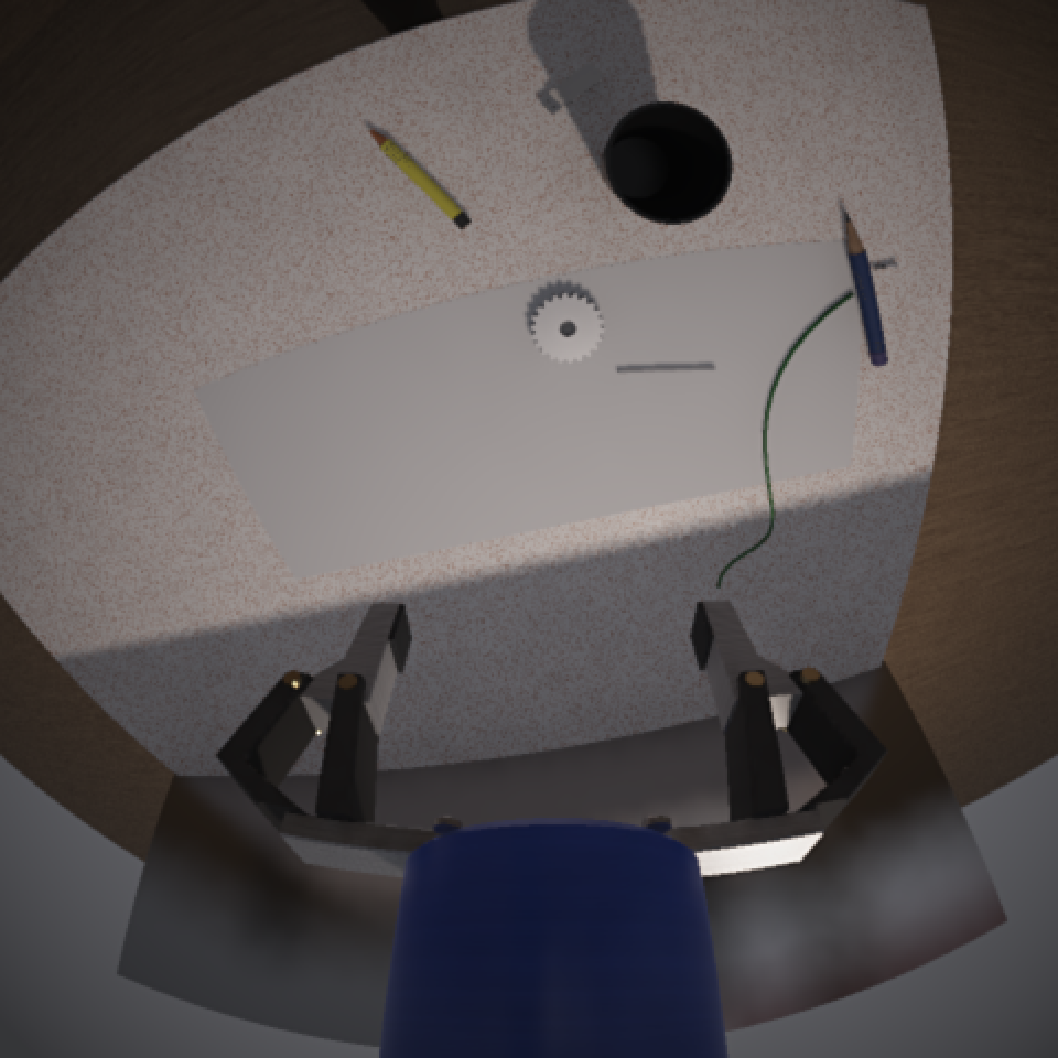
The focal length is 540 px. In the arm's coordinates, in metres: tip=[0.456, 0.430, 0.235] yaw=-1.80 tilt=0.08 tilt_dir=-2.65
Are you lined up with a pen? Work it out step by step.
Pen: pixel (422, 179)
Where the gripper would land: (527, 330)
Gap right in the picture ≈ -0.072 m
Gap up in the picture ≈ 0.123 m
Picture right, in the arm's axes = (cos(yaw), sin(yaw)) = (cos(-1.80), sin(-1.80)) = (-0.227, -0.974)
Picture up, in the arm's axes = (-sin(yaw), cos(yaw)) = (0.974, -0.227)
Move = gap right * picture right + gap up * picture up = -0.072 * (-0.227, -0.974) + 0.123 * (0.974, -0.227) = (0.136, 0.042) m
New position = tip + move = (0.456, 0.430) + (0.136, 0.042) = (0.592, 0.472) m
Length of the move = sqrt(0.136^2 + 0.042^2) = 0.142 m
Lined up (within 0.02 m)? 0.142 >= 0.02, so no
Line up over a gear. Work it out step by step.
Gear: pixel (560, 340)
Where the gripper would land: (527, 330)
Gap right in the picture ≈ 0.025 m
Gap up in the picture ≈ -0.005 m
Picture right, in the arm's axes = (cos(yaw), sin(yaw)) = (cos(-1.80), sin(-1.80)) = (-0.227, -0.974)
Picture up, in the arm's axes = (-sin(yaw), cos(yaw)) = (0.974, -0.227)
Move = gap right * picture right + gap up * picture up = 0.025 * (-0.227, -0.974) + (-0.005) * (0.974, -0.227) = (-0.011, -0.023) m
New position = tip + move = (0.456, 0.430) + (-0.011, -0.023) = (0.445, 0.407) m
Length of the move = sqrt((-0.011)^2 + (-0.023)^2) = 0.025 m
Lined up before moving (within 0.02 m)? 0.025 >= 0.02, so no
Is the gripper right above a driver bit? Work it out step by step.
Driver bit: pixel (666, 369)
Where the gripper would land: (527, 330)
Gap right in the picture ≈ 0.112 m
Gap up in the picture ≈ -0.031 m
Picture right, in the arm's axes = (cos(yaw), sin(yaw)) = (cos(-1.80), sin(-1.80)) = (-0.227, -0.974)
Picture up, in the arm's axes = (-sin(yaw), cos(yaw)) = (0.974, -0.227)
Move = gap right * picture right + gap up * picture up = 0.112 * (-0.227, -0.974) + (-0.031) * (0.974, -0.227) = (-0.056, -0.102) m
New position = tip + move = (0.456, 0.430) + (-0.056, -0.102) = (0.400, 0.328) m
Length of the move = sqrt((-0.056)^2 + (-0.102)^2) = 0.116 m
Lined up (within 0.02 m)? 0.116 >= 0.02, so no
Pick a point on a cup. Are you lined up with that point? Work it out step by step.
Cup: pixel (666, 164)
Where the gripper would land: (527, 330)
Gap right in the picture ≈ 0.103 m
Gap up in the picture ≈ 0.133 m
Picture right, in the arm's axes = (cos(yaw), sin(yaw)) = (cos(-1.80), sin(-1.80)) = (-0.227, -0.974)
Picture up, in the arm's axes = (-sin(yaw), cos(yaw)) = (0.974, -0.227)
Move = gap right * picture right + gap up * picture up = 0.103 * (-0.227, -0.974) + 0.133 * (0.974, -0.227) = (0.106, -0.131) m
New position = tip + move = (0.456, 0.430) + (0.106, -0.131) = (0.562, 0.299) m
Length of the move = sqrt(0.106^2 + (-0.131)^2) = 0.169 m
Lined up (within 0.02 m)? 0.169 >= 0.02, so no
